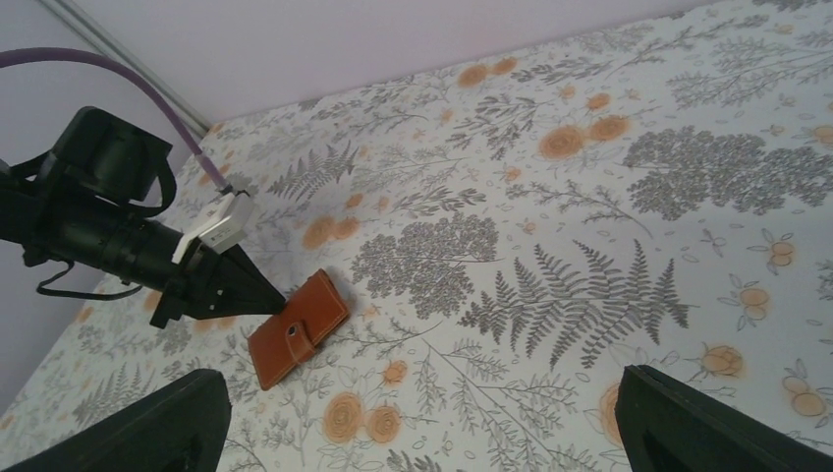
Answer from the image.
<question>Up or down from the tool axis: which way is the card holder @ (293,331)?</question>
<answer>The gripper should go down.</answer>
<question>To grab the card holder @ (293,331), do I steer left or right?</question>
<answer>I'd say left.</answer>
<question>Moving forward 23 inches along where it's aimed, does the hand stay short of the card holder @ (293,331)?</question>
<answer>No.</answer>
